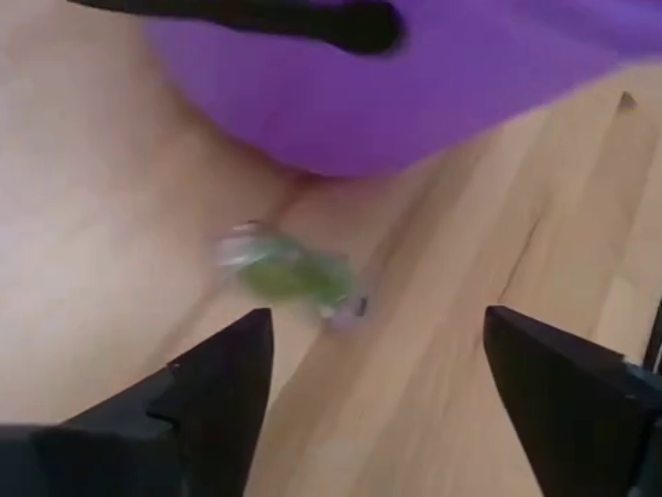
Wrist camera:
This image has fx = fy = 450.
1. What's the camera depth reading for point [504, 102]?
about 0.109 m
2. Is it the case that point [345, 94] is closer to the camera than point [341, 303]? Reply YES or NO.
YES
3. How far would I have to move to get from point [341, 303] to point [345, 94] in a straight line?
about 0.105 m
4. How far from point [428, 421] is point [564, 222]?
about 0.158 m
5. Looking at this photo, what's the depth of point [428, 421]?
about 0.207 m
